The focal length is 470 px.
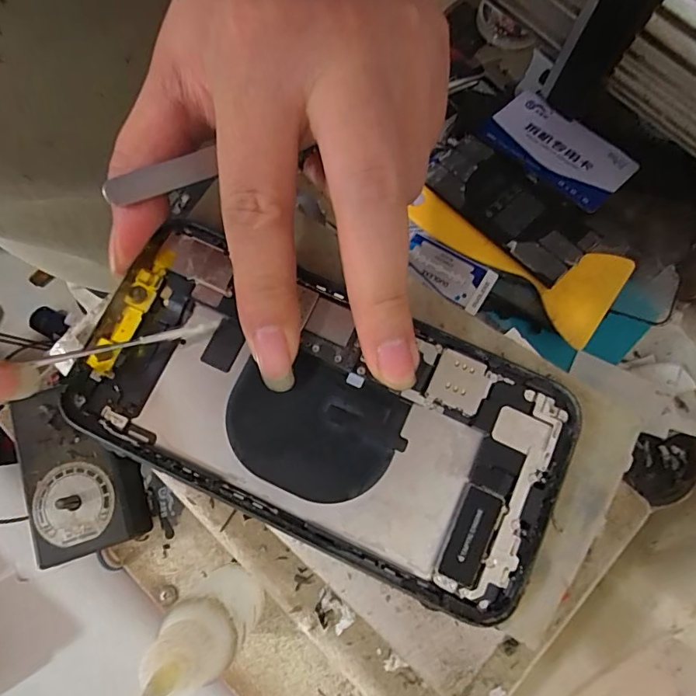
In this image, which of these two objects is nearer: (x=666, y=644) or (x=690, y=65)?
(x=690, y=65)

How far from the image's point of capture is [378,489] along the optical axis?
14.4cm

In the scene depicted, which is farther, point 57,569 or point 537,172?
point 57,569

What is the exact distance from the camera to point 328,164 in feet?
0.415

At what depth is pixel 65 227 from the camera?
297 millimetres

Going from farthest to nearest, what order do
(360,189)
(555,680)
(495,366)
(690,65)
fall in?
(555,680) > (690,65) > (495,366) > (360,189)

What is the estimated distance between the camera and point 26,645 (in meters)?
0.646

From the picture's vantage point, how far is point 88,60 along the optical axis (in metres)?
0.246

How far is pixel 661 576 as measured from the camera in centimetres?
29.4

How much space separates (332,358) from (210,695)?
0.757m

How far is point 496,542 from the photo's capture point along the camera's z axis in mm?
137

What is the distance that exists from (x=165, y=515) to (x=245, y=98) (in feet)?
0.744

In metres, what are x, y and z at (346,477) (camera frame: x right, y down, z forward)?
(-0.001, 0.040, 0.145)

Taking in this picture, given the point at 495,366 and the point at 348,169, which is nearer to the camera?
the point at 348,169

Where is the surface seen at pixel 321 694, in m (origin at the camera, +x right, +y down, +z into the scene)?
(-0.014, 0.183, 0.248)

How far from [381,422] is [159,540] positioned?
187mm

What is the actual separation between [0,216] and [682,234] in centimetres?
38.8

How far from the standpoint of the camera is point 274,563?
0.191m

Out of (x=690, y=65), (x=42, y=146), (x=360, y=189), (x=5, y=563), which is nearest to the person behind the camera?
(x=360, y=189)

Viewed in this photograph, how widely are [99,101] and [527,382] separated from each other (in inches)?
10.44

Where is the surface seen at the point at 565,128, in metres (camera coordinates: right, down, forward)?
(0.131, -0.132, 0.283)

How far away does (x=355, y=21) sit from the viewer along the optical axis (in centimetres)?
12.1

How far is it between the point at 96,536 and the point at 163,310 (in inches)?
5.95
